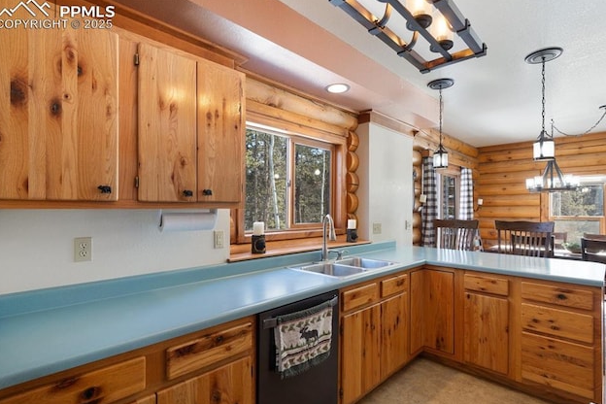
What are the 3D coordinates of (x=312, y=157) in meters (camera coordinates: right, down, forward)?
(0.09, -0.43, 3.12)

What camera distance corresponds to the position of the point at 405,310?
99.7 inches

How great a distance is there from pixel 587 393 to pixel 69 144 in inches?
125

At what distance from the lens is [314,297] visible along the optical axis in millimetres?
1797

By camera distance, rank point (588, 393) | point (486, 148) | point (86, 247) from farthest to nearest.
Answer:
point (486, 148) → point (588, 393) → point (86, 247)

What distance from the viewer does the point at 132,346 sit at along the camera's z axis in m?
1.12

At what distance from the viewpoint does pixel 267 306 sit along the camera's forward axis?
1.55 meters

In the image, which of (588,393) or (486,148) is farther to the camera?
(486,148)

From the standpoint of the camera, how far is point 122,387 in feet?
3.66

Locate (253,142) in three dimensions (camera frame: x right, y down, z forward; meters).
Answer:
(-0.40, -0.49, 2.64)

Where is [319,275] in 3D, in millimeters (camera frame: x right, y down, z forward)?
(106, 484, 2111)

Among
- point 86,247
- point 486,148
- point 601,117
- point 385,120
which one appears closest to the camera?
point 86,247

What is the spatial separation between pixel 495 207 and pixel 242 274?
604 cm

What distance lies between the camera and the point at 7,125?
1142mm

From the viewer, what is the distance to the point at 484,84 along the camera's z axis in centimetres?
317

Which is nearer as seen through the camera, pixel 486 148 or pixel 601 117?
pixel 601 117

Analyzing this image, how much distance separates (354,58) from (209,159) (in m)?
1.44

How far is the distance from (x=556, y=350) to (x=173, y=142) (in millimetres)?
2721

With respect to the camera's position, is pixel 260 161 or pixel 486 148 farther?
pixel 486 148

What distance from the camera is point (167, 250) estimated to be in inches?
72.4

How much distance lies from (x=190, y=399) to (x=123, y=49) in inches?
59.9

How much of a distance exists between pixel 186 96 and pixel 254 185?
1103 mm

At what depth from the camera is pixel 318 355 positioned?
1771 millimetres
